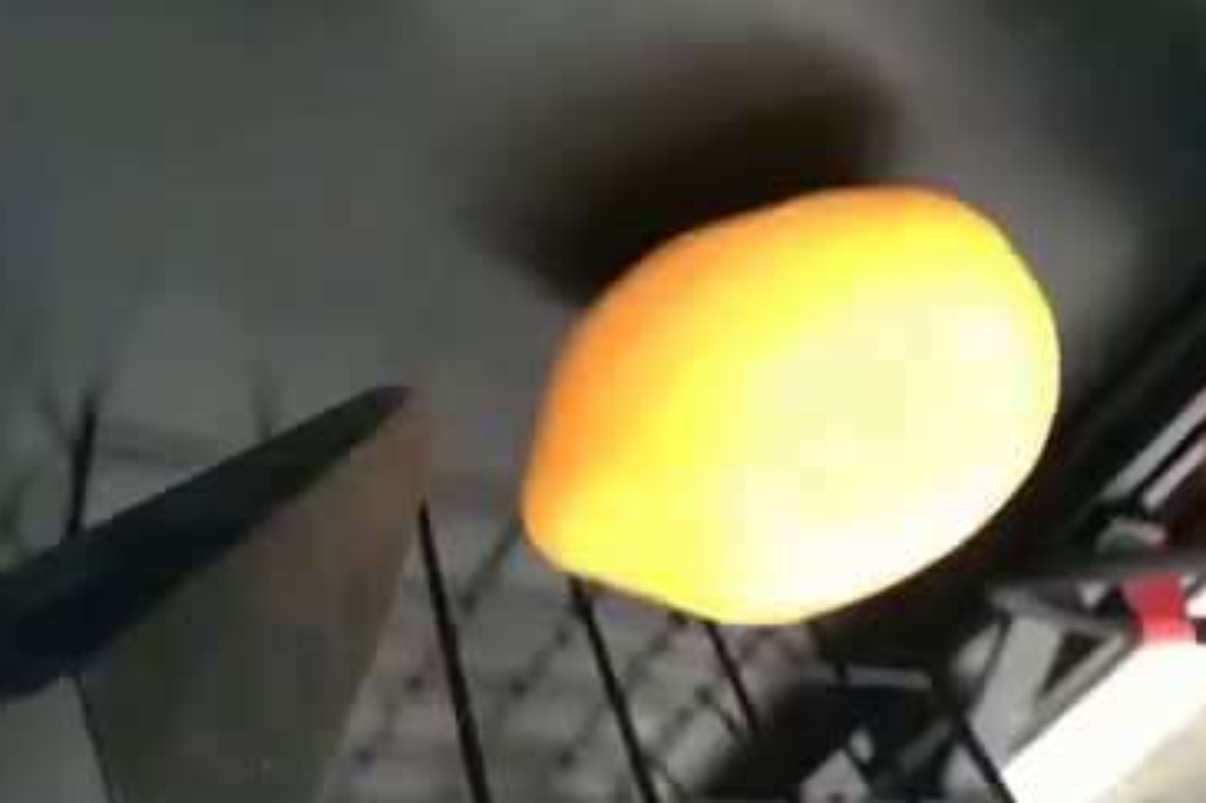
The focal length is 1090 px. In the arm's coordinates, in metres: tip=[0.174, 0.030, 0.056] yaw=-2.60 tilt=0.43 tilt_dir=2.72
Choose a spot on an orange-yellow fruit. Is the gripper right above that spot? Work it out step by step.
Orange-yellow fruit: at (801, 388)
Spot straight below the gripper: (779, 262)
Error right in the image ~ 0.000 m
Error up in the image ~ -0.013 m
Image right, in the arm's axes = (cos(yaw), sin(yaw)) = (cos(-2.60), sin(-2.60)) = (-0.857, -0.516)
Image up, in the arm's axes = (-sin(yaw), cos(yaw)) = (0.516, -0.857)
Move = error right * image right + error up * image up = 0.000 * (-0.857, -0.516) + (-0.013) * (0.516, -0.857) = (-0.007, 0.011) m
New position = tip + move = (0.174, 0.030) + (-0.007, 0.011) = (0.167, 0.041) m
Distance to move = sqrt((-0.007)**2 + 0.011**2) = 0.013 m
Lined up (within 0.02 m)? 0.013 < 0.02, so yes
